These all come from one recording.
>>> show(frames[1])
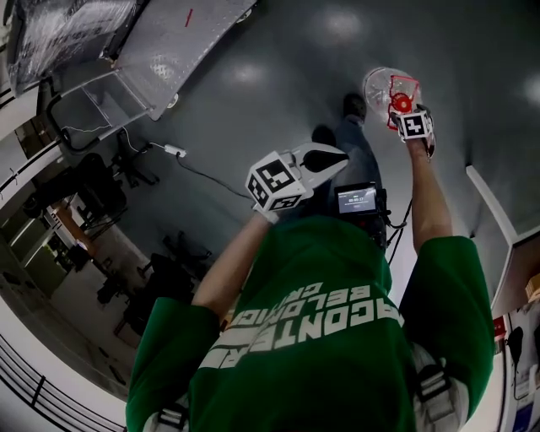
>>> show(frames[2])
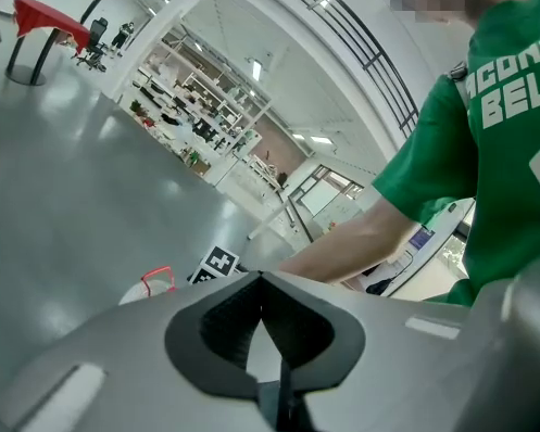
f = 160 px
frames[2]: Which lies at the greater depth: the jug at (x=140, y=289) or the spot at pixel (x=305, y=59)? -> the spot at pixel (x=305, y=59)
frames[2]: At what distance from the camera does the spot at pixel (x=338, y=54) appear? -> around 1.50 m
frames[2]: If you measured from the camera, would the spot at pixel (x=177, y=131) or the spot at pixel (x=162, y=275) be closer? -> the spot at pixel (x=162, y=275)
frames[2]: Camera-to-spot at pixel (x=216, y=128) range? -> around 2.06 m
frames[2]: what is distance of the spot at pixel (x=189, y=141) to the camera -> around 2.34 m
